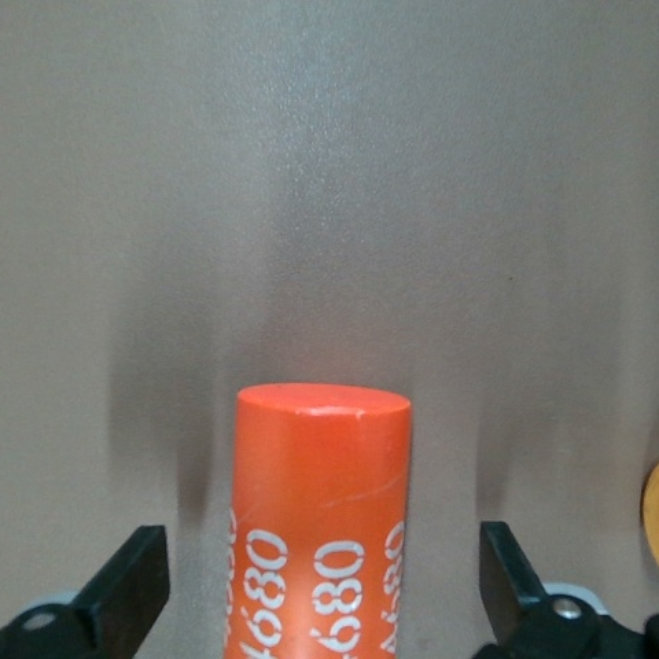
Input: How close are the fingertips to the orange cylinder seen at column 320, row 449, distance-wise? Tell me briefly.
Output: Around 5 centimetres to the orange cylinder.
